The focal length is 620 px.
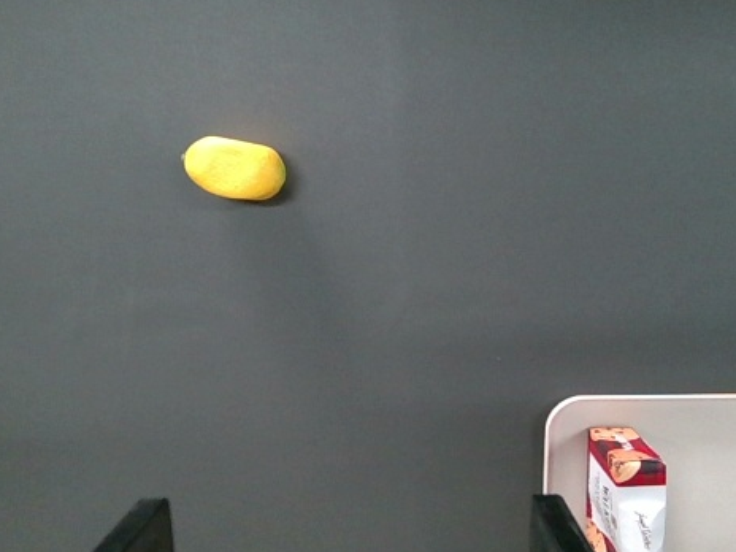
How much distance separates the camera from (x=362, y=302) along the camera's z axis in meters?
0.56

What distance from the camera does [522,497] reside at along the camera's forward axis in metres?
0.58

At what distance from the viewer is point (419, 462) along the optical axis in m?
0.58

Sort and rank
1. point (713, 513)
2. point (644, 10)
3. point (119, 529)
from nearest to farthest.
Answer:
point (119, 529) → point (644, 10) → point (713, 513)

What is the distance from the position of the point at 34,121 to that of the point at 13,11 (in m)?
0.09

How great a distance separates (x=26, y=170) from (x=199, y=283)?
7.15 inches

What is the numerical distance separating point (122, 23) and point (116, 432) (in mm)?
372

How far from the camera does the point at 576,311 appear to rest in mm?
547

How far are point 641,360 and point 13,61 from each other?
24.21 inches

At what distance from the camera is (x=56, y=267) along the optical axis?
22.60 inches

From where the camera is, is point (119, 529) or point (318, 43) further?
point (318, 43)

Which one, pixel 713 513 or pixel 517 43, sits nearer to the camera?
pixel 517 43

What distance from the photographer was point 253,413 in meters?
0.58

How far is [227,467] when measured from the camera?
1.944 ft

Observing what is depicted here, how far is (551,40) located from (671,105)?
4.58 inches

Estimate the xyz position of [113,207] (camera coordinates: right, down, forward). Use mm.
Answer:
(-228, -61, 562)

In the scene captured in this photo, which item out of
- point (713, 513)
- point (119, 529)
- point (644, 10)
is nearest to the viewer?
point (119, 529)

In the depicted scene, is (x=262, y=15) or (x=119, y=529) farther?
(x=262, y=15)

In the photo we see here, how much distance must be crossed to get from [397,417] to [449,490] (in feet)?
0.29

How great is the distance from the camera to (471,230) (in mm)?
542

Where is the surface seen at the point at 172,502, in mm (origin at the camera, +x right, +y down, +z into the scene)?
(-193, 223, 602)

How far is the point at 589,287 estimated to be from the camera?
0.54 metres

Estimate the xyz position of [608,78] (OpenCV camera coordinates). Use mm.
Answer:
(202, -166, 515)
